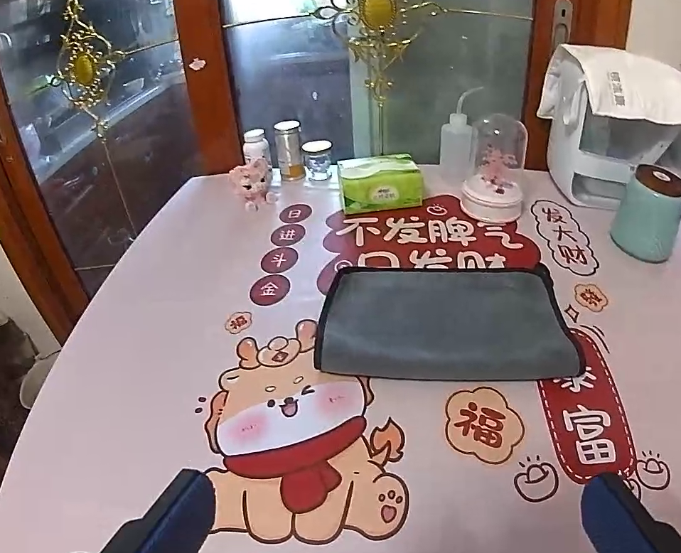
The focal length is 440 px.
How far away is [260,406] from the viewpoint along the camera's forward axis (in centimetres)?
44.4

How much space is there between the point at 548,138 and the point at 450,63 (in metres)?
0.244

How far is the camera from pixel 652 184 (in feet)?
1.741

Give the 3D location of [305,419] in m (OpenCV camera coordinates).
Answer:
(-0.037, 0.143, 0.425)

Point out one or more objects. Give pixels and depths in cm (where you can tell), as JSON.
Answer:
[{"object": "cloth", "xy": [645, 92], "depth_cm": 55.2}, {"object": "green tissue box", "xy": [377, 183], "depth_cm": 69.9}, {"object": "pink figurine", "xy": [252, 185], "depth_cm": 75.9}, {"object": "squeeze bottle", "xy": [456, 143], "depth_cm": 76.9}, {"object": "glass dome", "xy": [497, 171]}, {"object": "pink printed table", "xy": [126, 379], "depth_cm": 49.3}]

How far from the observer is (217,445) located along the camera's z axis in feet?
1.343

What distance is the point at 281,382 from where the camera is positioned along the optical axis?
467mm

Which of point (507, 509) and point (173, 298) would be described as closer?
point (507, 509)

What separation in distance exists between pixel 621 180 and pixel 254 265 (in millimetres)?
633

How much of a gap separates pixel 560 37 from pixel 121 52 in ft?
3.037

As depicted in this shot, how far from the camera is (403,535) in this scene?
319 mm

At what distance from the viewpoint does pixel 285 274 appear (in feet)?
2.030

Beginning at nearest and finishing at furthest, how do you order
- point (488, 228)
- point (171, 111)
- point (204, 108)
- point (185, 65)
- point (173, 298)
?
point (173, 298) < point (488, 228) < point (185, 65) < point (204, 108) < point (171, 111)

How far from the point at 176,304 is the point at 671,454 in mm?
651

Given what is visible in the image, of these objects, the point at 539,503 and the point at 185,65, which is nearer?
the point at 539,503

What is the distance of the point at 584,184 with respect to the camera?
0.701 meters

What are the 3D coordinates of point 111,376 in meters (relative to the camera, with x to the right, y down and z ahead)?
(-0.300, 0.116, 0.501)

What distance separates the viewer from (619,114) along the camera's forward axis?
0.563m
